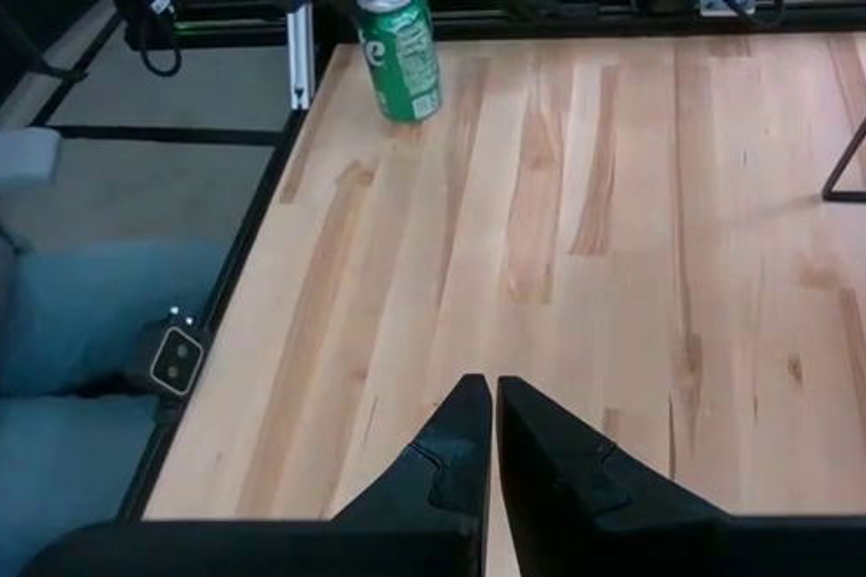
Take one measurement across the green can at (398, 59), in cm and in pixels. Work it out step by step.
Physical span: about 6.3 cm
Endpoints: (367, 65), (436, 53)
Apparent span = sqrt((436 - 367)^2 + (65 - 53)^2) = 70 px
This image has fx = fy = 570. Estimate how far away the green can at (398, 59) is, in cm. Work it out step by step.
Depth = focal length * physical span / apparent span = 570 * 6.3 / 70 = 51.3 cm
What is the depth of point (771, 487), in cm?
35.4
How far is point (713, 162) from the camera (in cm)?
48.8
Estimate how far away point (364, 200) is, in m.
0.527
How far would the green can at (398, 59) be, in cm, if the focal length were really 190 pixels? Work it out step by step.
Depth = focal length * physical span / apparent span = 190 * 6.3 / 70 = 17.1 cm
